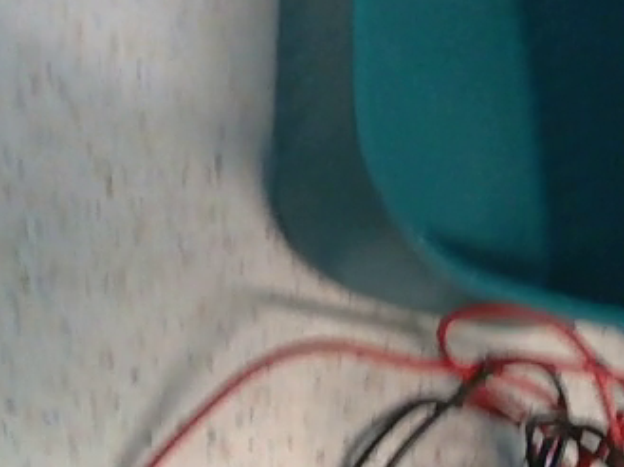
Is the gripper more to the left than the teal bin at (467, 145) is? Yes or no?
yes
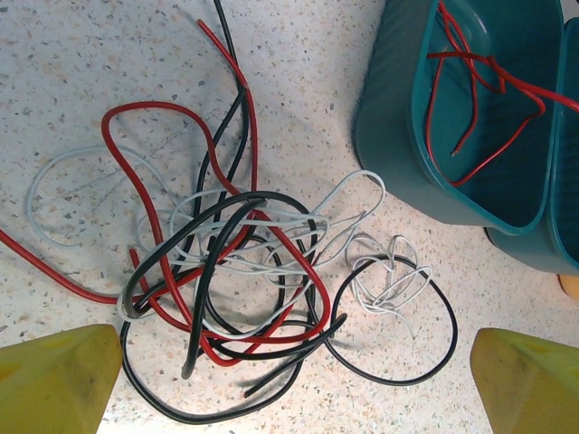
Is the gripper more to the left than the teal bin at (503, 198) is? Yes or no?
yes
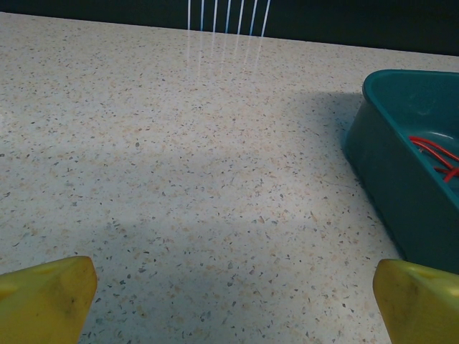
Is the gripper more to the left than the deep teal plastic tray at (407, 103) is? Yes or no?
yes
